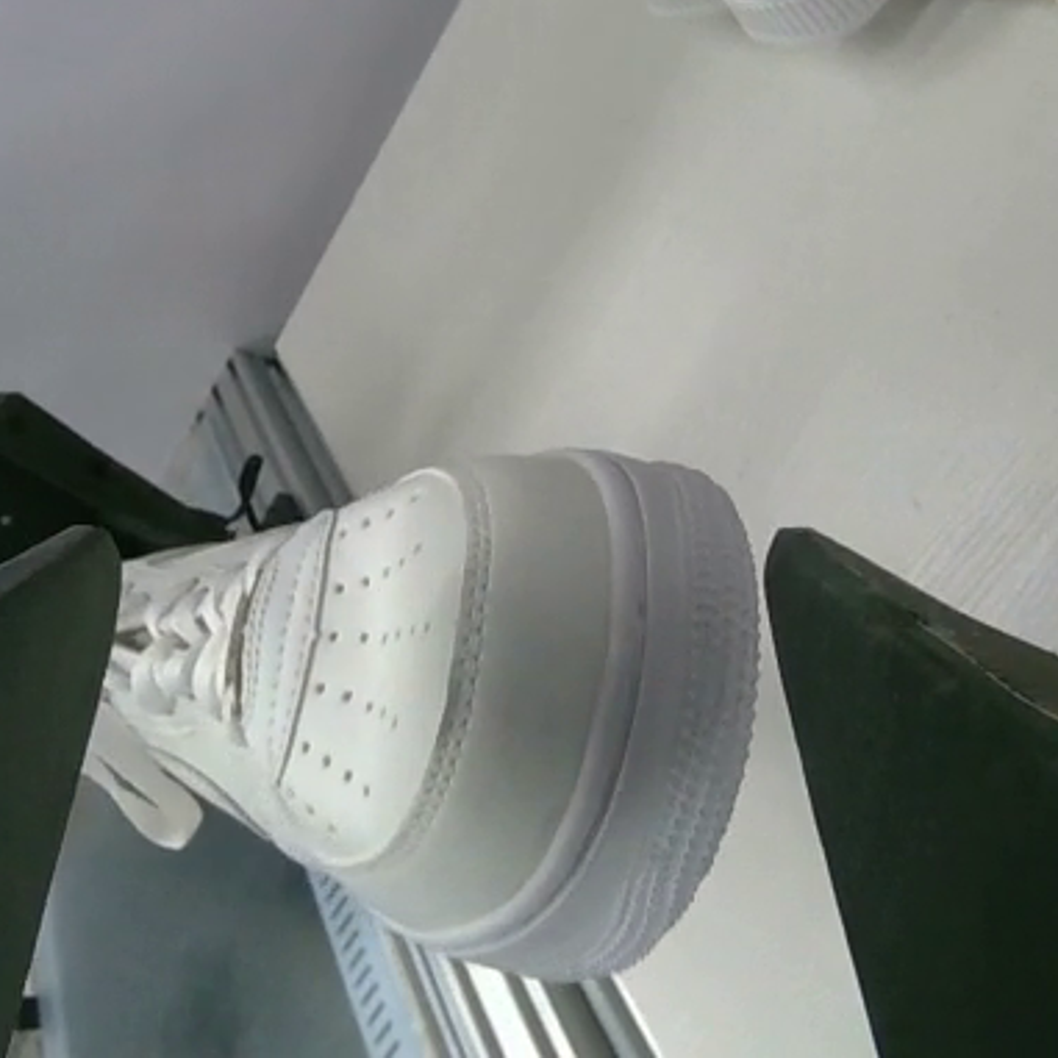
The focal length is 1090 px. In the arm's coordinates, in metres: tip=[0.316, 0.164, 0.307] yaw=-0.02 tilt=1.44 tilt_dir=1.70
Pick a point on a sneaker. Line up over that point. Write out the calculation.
Sneaker: pixel (465, 690)
Spot straight below the gripper: (535, 577)
Error right in the picture ~ -0.013 m
Error up in the picture ~ -0.014 m
Picture right, in the arm's axes = (cos(yaw), sin(yaw)) = (cos(-0.02), sin(-0.02)) = (1.000, -0.020)
Picture up, in the arm's axes = (-sin(yaw), cos(yaw)) = (0.020, 1.000)
Move = error right * picture right + error up * picture up = -0.013 * (1.000, -0.020) + (-0.014) * (0.020, 1.000) = (-0.013, -0.014) m
New position = tip + move = (0.316, 0.164) + (-0.013, -0.014) = (0.303, 0.150) m
Length of the move = sqrt((-0.013)**2 + (-0.014)**2) = 0.019 m
Lined up to begin with (within 0.02 m)? 0.019 < 0.02, so yes
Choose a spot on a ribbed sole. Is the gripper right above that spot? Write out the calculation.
Ribbed sole: pixel (584, 926)
Spot straight below the gripper: (535, 577)
Error right in the picture ~ -0.015 m (measured parallel to the ground, though from here the point appears right of the landing spot)
Error up in the picture ~ -0.045 m
Picture right, in the arm's axes = (cos(yaw), sin(yaw)) = (cos(-0.02), sin(-0.02)) = (1.000, -0.020)
Picture up, in the arm's axes = (-sin(yaw), cos(yaw)) = (0.020, 1.000)
Move = error right * picture right + error up * picture up = -0.015 * (1.000, -0.020) + (-0.045) * (0.020, 1.000) = (-0.016, -0.045) m
New position = tip + move = (0.316, 0.164) + (-0.016, -0.045) = (0.300, 0.119) m
Length of the move = sqrt((-0.016)**2 + (-0.045)**2) = 0.048 m
Lined up (within 0.02 m)? 0.048 >= 0.02, so no
